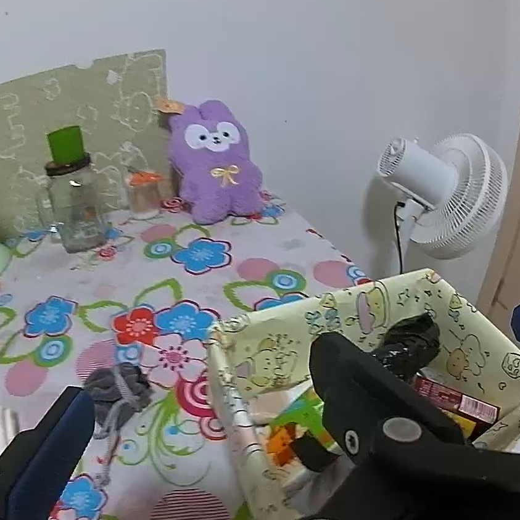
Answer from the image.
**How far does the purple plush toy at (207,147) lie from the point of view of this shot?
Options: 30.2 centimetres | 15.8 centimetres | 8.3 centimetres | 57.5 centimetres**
57.5 centimetres

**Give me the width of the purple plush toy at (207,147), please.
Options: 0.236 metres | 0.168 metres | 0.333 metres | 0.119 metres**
0.119 metres

